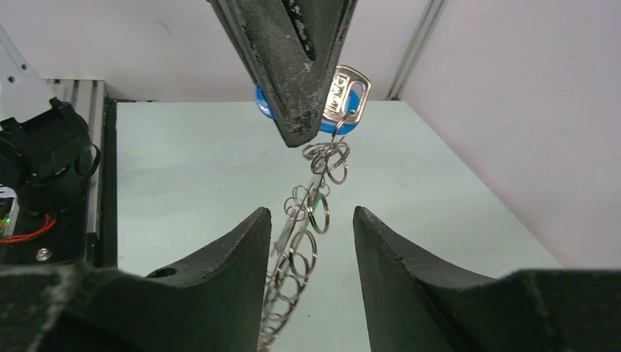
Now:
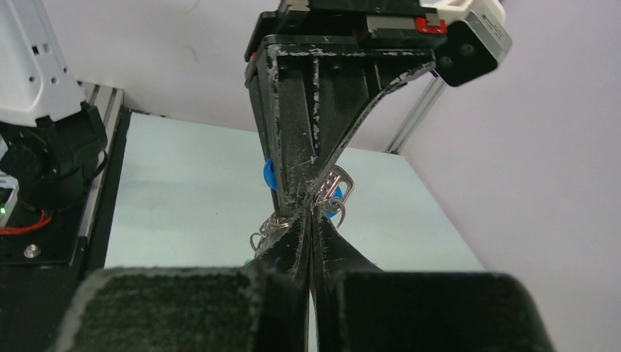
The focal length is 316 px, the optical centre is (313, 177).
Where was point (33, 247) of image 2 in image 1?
[44, 250]
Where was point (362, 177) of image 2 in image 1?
[364, 131]
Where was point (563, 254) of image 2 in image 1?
[583, 175]
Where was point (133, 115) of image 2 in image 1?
[119, 105]
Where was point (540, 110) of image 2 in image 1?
[547, 23]
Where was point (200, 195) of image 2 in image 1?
[200, 174]
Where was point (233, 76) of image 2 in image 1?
[213, 44]
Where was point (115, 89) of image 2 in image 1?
[95, 82]
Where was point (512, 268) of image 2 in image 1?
[531, 197]
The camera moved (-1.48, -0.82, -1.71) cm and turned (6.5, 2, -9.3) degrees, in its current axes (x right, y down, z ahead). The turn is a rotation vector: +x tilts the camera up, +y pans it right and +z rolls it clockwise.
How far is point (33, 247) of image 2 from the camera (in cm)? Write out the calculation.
In image 1: (44, 250)
Lens distortion: small
Without the rotation = (44, 250) rotated by (-6.5, -2, 9.3) degrees = (5, 243)
Disparity in x = 5 - 33 = -28 px
Pixels from centre = 5 - 313 = -308 px
Depth = (focal length * move right - pixels from centre * move ahead) / disparity = (316 * (-1.48) - (-308) * (-1.71)) / (-28) = (-467.68 - 526.68) / (-28) = -994.36 / (-28) = 35.5 cm
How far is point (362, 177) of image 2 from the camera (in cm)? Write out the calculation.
In image 1: (364, 131)
Lens distortion: small
Without the rotation = (364, 131) rotated by (-6.5, -2, 9.3) degrees = (356, 175)
Disparity in x = 356 - 362 = -6 px, too small to triangulate
Depth ~ 75.8 cm
